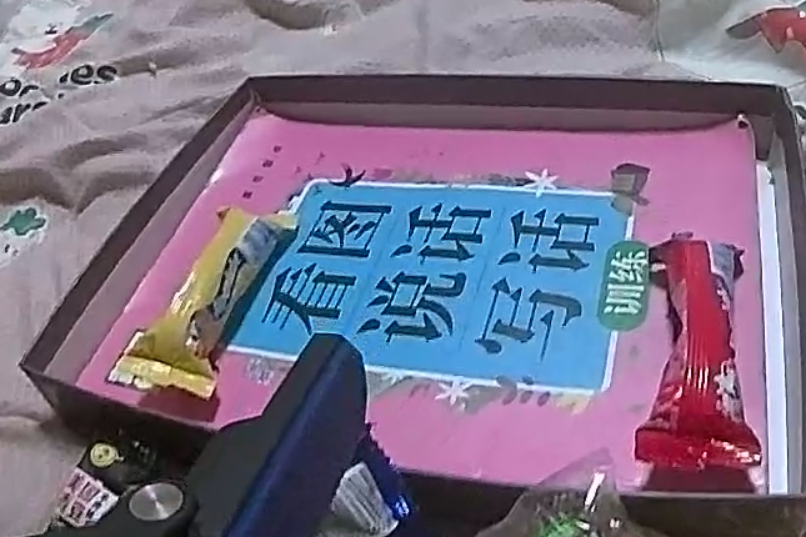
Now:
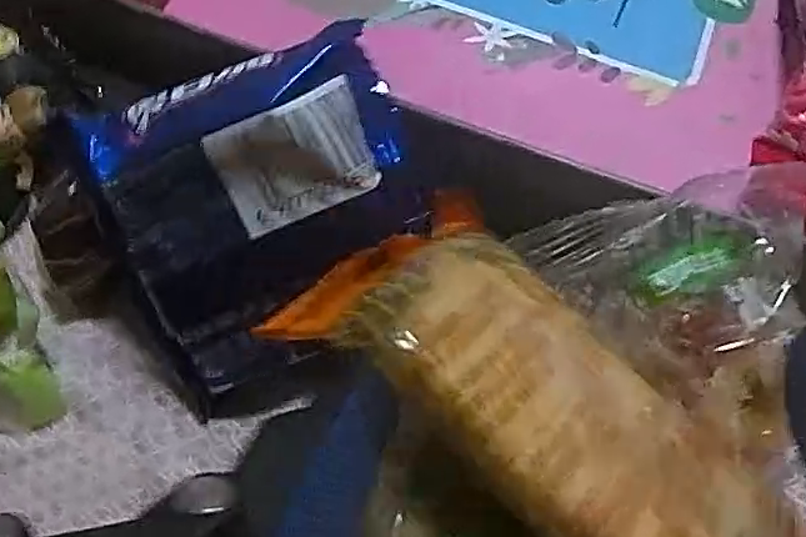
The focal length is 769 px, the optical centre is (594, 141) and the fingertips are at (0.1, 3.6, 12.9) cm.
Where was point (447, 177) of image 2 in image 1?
[439, 514]
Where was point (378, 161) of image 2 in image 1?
[394, 513]
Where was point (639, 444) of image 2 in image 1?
out of view
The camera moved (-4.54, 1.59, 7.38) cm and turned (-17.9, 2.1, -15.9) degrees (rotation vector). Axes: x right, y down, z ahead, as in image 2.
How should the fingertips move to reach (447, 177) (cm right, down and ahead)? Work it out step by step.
Match in image 1: (439, 514)
Lens distortion: too large to triangulate
Depth by eye ≈ 15.8 cm
Right of the camera = (x - centre x) · depth / focal length = (447 - 594) · 15.8 / 769 = -3.0 cm
Down from the camera = (y - centre y) · depth / focal length = (177 - 141) · 15.8 / 769 = 0.7 cm
Offset = (right, down, depth) - fingertips = (-3.0, 0.7, 15.8) - (0.1, 3.6, 12.9) = (-3.1, -2.9, 2.9) cm
Between the fingers? no
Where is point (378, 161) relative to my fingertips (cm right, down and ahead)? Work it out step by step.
Match in image 1: (394, 513)
Lens distortion: too large to triangulate
Depth by eye ≈ 13.7 cm
Right of the camera ≈ -4.0 cm
Down from the camera ≈ 0.4 cm
Offset = (right, down, depth) - fingertips = (-4.0, 0.4, 13.7) - (0.1, 3.6, 12.9) = (-4.1, -3.2, 0.8) cm
Between the fingers? no
